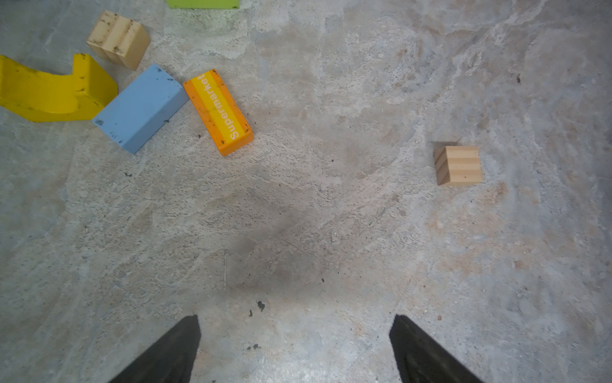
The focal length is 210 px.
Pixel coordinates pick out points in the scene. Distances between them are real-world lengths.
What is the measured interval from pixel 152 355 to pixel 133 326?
107mm

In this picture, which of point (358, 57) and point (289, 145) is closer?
point (289, 145)

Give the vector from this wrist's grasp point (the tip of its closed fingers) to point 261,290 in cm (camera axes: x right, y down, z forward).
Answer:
(-2.5, 1.0, 6.6)

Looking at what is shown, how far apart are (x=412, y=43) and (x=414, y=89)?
0.155 ft

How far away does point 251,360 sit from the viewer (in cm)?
15.2

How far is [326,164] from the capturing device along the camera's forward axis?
18.2 cm

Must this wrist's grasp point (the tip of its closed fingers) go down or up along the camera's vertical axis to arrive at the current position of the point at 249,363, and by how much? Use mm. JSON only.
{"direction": "down", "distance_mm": 54}

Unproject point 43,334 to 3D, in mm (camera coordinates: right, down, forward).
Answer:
(-167, 80, 141)

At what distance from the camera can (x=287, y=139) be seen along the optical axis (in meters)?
0.182

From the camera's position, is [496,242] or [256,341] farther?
[496,242]

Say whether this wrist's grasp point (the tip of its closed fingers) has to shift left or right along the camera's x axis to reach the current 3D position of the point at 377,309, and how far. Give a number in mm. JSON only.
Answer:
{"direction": "right", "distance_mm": 65}

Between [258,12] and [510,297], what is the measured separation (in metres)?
0.323

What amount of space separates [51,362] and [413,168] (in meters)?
0.298

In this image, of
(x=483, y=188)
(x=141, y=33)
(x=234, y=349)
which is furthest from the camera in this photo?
(x=483, y=188)

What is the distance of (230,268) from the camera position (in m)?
0.160

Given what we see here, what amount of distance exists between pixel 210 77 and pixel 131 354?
194mm

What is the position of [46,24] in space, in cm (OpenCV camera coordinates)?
(-20.3, -13.8, 17.5)

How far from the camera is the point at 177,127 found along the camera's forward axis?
0.173 m

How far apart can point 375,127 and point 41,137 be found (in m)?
0.265

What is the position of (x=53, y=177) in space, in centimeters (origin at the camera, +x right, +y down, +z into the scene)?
(-17.8, -1.9, 15.7)

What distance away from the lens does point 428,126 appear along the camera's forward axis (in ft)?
0.653

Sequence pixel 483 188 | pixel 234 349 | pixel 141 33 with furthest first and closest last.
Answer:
pixel 483 188 → pixel 141 33 → pixel 234 349

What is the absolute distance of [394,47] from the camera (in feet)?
0.685

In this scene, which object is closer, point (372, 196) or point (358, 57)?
point (372, 196)

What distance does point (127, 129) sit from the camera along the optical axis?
153 mm

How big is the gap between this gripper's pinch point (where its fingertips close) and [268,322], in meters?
0.073

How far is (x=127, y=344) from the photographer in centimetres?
14.5
